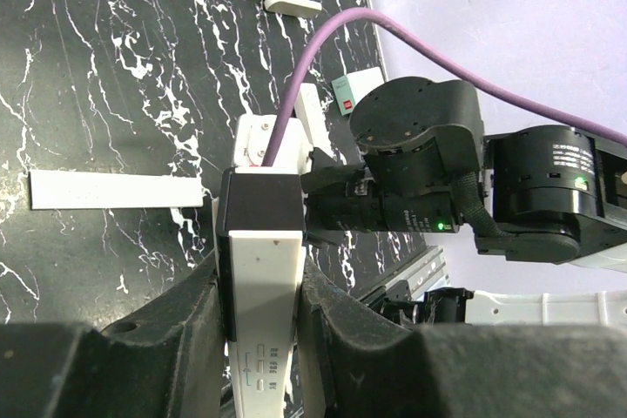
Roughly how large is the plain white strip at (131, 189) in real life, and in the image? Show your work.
True span ≈ 15.0 cm
Opposite edges: (30, 189), (202, 189)
Span in the image = 202 - 30 = 172 px
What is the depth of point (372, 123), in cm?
22.3
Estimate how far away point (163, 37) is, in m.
0.37
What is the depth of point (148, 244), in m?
0.33
